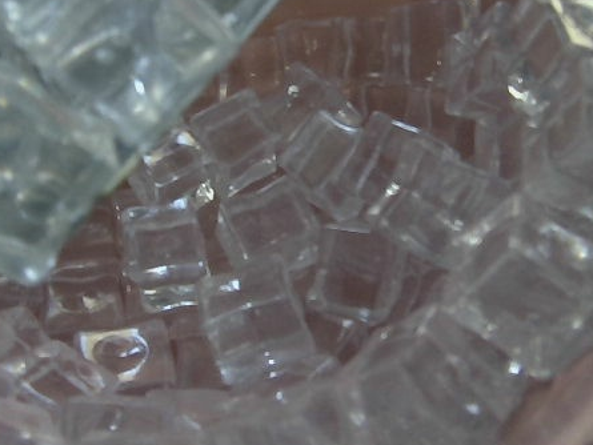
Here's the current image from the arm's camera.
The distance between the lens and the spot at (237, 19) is 117 millimeters.
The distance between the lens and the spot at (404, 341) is 113 millimeters.
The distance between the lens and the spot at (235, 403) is 106 millimeters.
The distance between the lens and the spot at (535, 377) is 111 millimeters.
